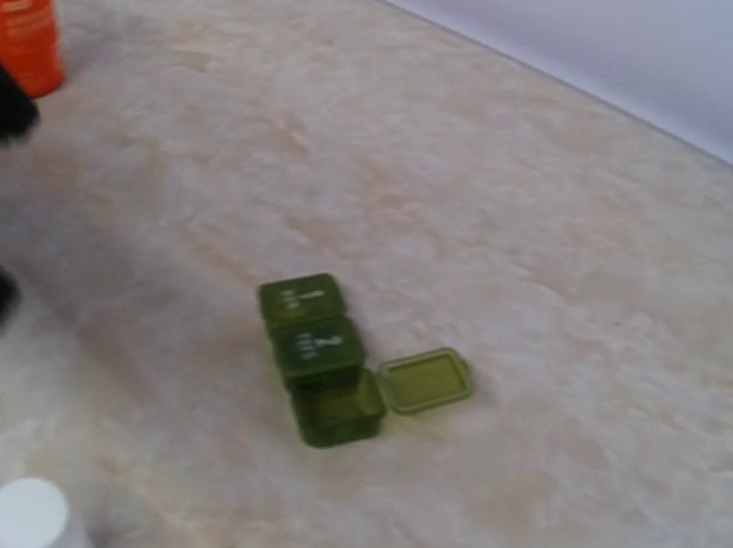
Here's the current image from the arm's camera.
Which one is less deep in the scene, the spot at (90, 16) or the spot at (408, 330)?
the spot at (408, 330)
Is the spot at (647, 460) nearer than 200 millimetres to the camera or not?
no
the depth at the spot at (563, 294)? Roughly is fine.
~417 millimetres
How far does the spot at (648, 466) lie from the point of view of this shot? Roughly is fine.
~343 millimetres
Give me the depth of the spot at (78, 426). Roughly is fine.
~324 millimetres
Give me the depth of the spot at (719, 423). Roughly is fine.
~364 millimetres
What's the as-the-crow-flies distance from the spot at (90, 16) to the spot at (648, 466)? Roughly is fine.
~537 millimetres
